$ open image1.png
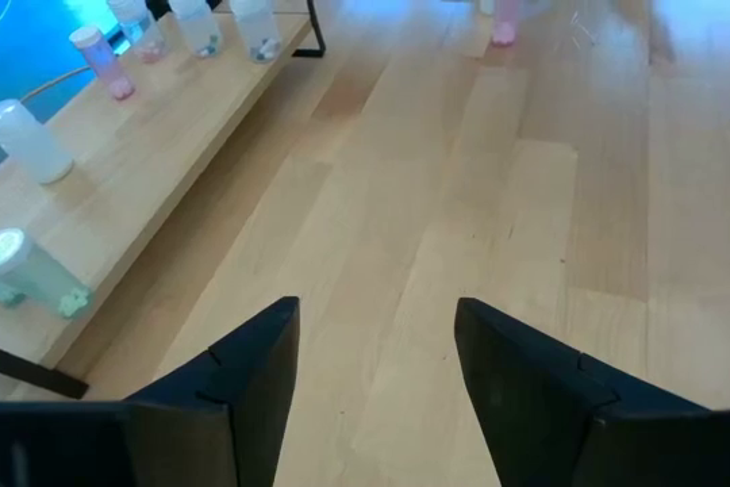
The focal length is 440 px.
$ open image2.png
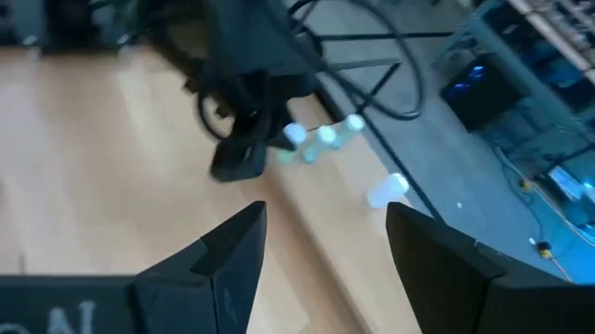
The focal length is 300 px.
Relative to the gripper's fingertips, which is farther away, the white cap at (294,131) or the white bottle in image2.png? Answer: white bottle
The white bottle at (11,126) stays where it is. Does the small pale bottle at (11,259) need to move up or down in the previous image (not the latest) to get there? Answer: up
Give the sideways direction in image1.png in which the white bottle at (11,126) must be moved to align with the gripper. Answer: right
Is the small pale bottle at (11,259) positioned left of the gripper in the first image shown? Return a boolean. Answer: true
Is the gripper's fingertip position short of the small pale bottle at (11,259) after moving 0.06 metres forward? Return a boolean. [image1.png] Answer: true
